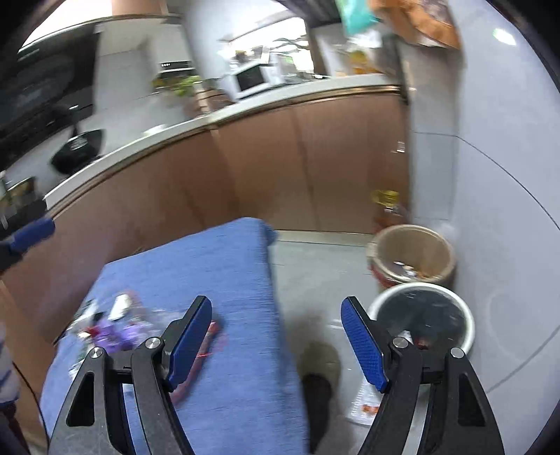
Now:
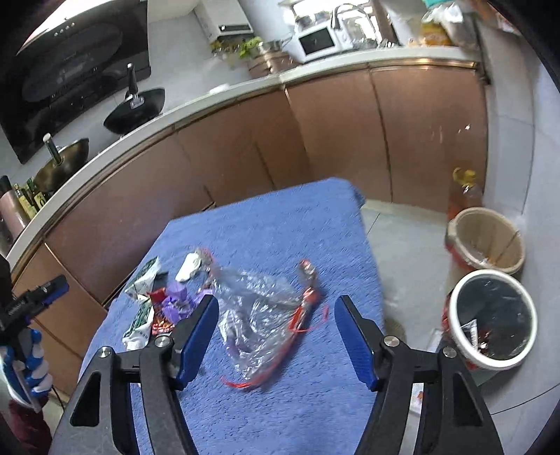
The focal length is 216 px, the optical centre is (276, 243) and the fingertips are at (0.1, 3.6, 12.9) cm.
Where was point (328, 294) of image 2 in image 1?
[225, 324]
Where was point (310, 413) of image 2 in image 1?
[215, 425]
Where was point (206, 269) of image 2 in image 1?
[134, 308]
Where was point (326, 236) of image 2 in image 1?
[231, 272]
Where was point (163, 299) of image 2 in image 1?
[100, 334]
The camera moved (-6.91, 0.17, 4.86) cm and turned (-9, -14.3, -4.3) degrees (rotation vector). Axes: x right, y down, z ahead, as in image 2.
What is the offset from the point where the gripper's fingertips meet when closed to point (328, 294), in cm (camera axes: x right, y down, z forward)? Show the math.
Match in image 1: (225, 324)
Lens distortion: too large to triangulate
Depth ≈ 26.8 cm
Right of the camera ≈ 6.7 cm
Down from the camera ≈ 6.6 cm
From the fingertips = (right, down, depth) − fingertips = (6.7, 6.6, 26.8) − (0.1, 3.6, 12.9) = (6.6, 3.0, 13.9) cm
Would closing now pinch that exact spot? no
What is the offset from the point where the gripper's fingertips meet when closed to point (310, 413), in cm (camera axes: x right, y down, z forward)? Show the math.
Match in image 1: (215, 425)
Lens distortion: too large to triangulate
Depth ≈ 16.3 cm
Right of the camera ≈ 3.4 cm
Down from the camera ≈ 16.8 cm
From the fingertips = (right, down, depth) − fingertips = (3.4, 16.8, 16.3) − (0.1, 3.6, 12.9) = (3.3, 13.2, 3.4) cm
Would closing now pinch that exact spot? no
